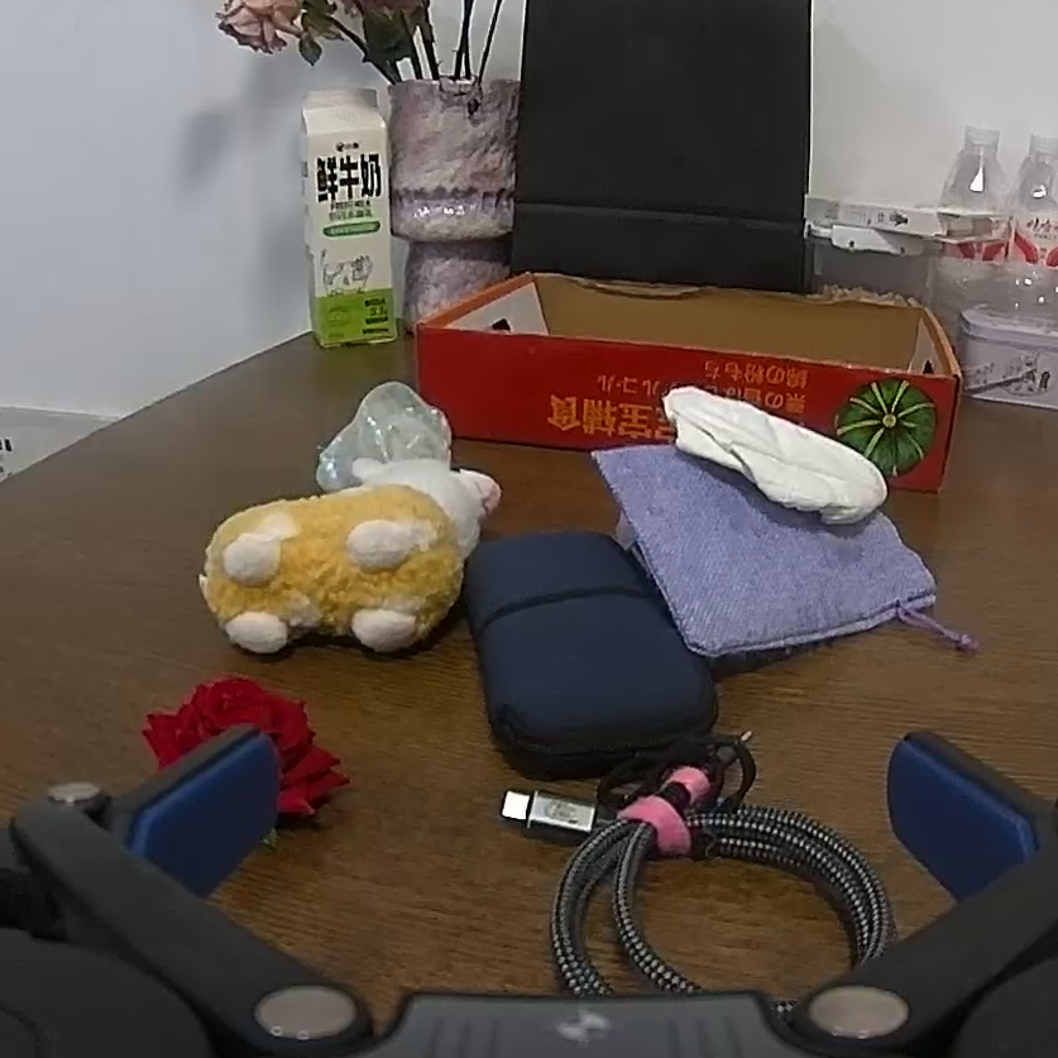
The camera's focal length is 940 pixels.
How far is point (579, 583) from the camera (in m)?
0.350
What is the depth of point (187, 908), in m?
0.067
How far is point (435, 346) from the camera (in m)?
0.571
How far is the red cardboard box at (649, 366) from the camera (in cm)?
56.2
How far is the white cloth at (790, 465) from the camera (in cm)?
40.8
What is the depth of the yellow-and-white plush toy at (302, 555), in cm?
37.0
